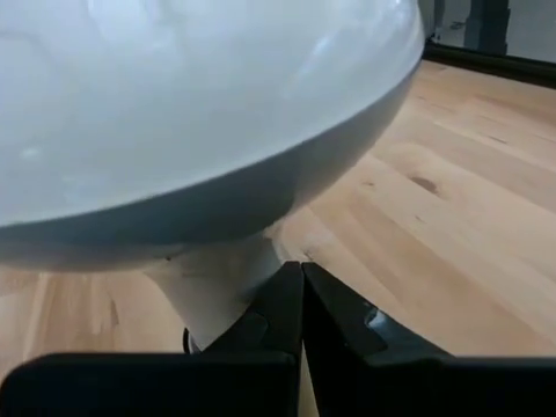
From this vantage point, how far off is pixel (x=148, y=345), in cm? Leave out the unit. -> 22.1
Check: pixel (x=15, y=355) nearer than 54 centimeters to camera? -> yes
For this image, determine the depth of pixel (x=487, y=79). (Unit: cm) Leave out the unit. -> 46.6
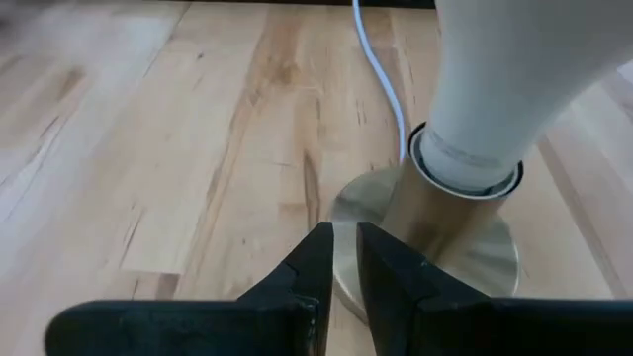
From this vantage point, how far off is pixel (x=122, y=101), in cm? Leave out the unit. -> 25.3
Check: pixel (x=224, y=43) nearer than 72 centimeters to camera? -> yes
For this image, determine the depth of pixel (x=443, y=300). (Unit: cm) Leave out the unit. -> 5.7
